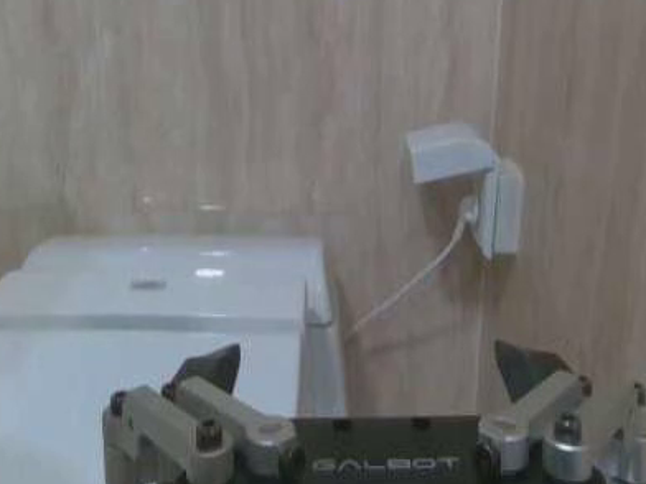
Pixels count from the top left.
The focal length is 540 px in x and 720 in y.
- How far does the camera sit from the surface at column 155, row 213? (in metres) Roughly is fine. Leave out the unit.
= 0.90
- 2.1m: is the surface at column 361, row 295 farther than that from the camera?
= No
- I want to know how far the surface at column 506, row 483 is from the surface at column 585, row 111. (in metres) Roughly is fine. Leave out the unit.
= 0.50
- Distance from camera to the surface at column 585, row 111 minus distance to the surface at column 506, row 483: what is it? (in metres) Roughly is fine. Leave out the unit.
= 0.42
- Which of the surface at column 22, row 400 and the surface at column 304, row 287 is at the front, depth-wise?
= surface at column 22, row 400
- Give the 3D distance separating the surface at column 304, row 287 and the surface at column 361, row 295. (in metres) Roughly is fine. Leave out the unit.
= 0.28
